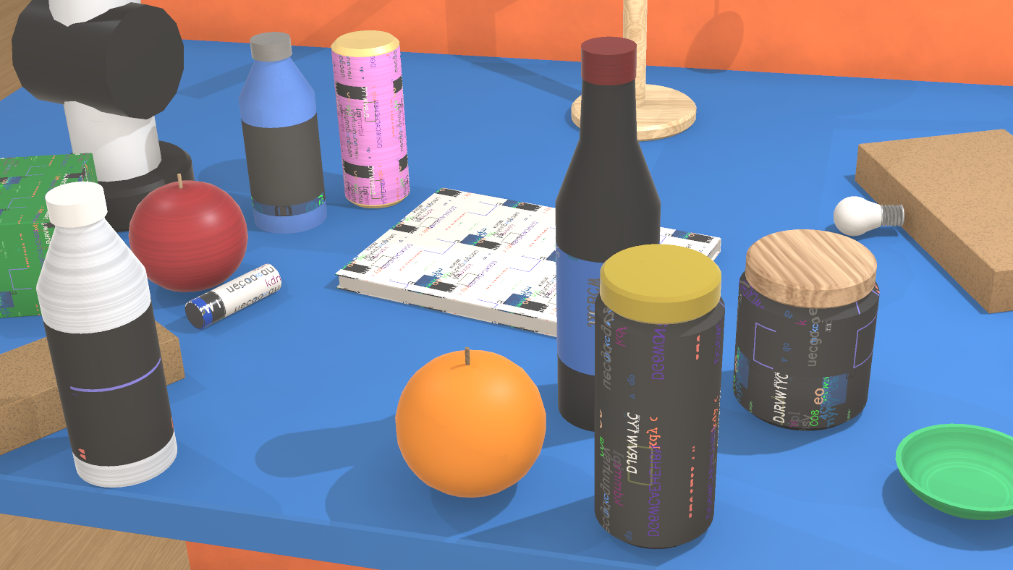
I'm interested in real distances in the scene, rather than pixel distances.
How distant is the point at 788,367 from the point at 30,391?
0.449 metres

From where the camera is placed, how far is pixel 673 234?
40.16 inches

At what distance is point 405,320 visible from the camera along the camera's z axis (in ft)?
3.095

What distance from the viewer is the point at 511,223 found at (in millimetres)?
1044

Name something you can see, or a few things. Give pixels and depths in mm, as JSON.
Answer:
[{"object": "bottle", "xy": [103, 344], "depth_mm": 740}, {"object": "can", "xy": [371, 118], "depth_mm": 1061}]

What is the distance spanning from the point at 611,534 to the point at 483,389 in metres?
0.102

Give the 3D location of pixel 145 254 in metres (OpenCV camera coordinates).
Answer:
(-0.250, -0.021, 0.949)

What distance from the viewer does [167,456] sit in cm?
79.7

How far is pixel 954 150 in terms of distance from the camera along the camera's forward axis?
1088 mm

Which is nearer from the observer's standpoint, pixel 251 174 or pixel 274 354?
pixel 274 354

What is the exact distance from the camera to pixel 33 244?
3.074ft

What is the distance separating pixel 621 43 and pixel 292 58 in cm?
75.8

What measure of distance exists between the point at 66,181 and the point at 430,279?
0.274 m

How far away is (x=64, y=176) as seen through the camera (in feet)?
3.264

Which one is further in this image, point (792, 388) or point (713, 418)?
point (792, 388)

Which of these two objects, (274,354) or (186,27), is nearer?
(274,354)

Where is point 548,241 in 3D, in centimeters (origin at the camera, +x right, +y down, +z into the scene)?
(3.1, -3.3, 101.6)

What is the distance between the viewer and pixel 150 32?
104.1 cm
